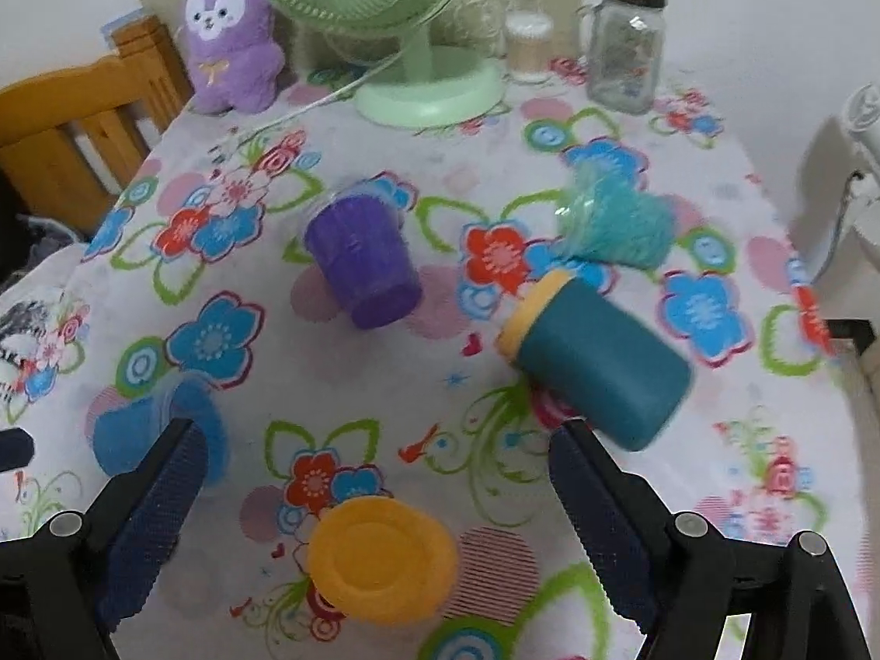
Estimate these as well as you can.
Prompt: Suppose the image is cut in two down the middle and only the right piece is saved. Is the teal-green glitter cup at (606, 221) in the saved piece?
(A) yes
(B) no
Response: (A)

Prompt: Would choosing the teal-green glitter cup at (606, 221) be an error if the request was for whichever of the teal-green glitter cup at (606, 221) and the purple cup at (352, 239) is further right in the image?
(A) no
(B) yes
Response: (A)

